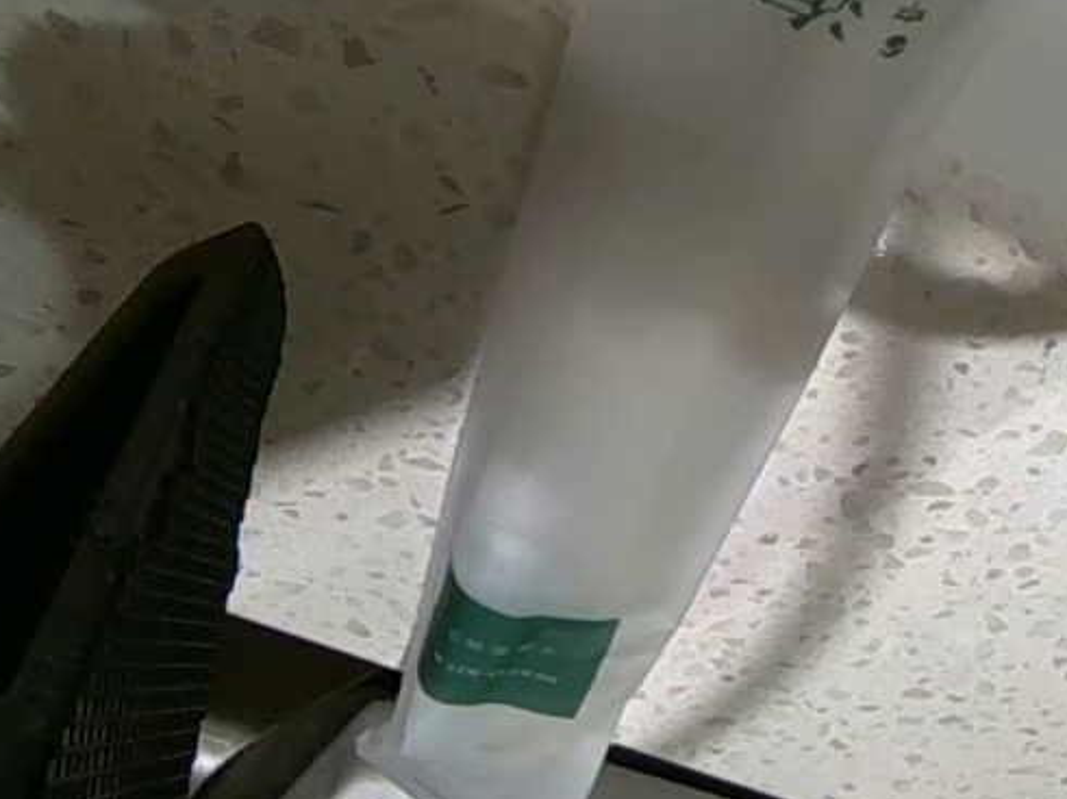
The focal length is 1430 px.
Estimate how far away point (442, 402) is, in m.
0.18
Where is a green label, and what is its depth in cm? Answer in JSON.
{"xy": [509, 661], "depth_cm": 20.1}
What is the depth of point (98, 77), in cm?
14.8
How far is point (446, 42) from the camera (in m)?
0.14
